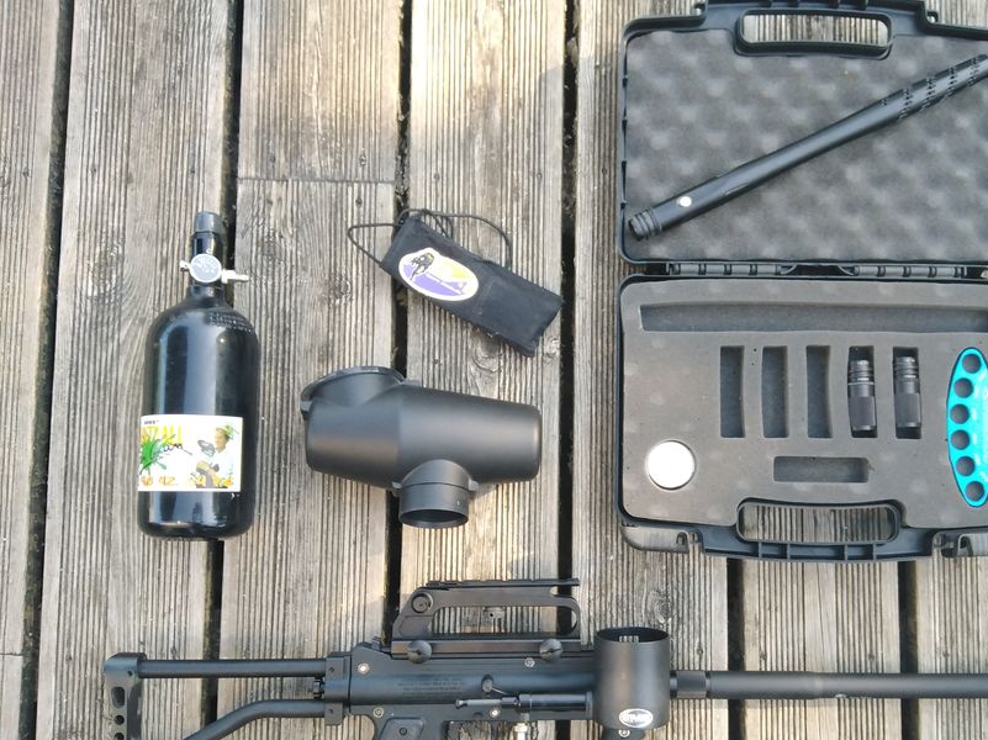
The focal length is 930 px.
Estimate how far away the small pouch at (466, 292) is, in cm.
83.3
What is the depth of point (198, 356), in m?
0.733
